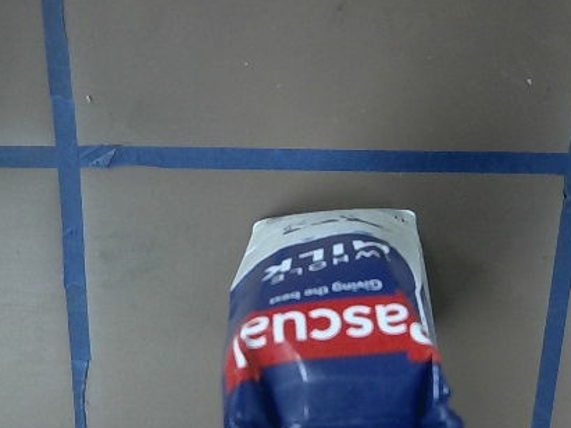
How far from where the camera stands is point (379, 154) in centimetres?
30.3

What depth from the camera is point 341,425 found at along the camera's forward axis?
0.439 feet

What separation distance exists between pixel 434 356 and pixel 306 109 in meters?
0.18

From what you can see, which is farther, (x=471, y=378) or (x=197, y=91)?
(x=471, y=378)

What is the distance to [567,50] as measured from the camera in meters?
0.29

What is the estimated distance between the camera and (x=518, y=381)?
0.33 m

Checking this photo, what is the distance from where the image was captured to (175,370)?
325 millimetres

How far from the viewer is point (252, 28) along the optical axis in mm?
291

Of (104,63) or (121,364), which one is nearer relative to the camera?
(104,63)

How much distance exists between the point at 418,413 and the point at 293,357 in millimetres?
29

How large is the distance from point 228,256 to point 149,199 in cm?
4.6

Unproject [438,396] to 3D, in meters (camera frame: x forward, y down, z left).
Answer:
(0.135, 0.039, -0.033)

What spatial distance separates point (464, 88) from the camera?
297 millimetres

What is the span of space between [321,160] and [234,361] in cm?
17.2

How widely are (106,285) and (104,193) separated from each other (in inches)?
1.79

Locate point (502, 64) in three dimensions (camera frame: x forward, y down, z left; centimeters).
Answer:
(29.5, -6.7, -9.8)

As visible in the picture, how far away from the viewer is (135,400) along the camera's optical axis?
328 mm

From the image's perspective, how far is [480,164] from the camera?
30.4 centimetres

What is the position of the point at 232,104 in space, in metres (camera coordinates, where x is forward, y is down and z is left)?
(0.298, -0.049, 0.024)

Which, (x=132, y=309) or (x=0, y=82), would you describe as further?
(x=132, y=309)

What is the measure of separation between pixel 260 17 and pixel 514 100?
0.12 m
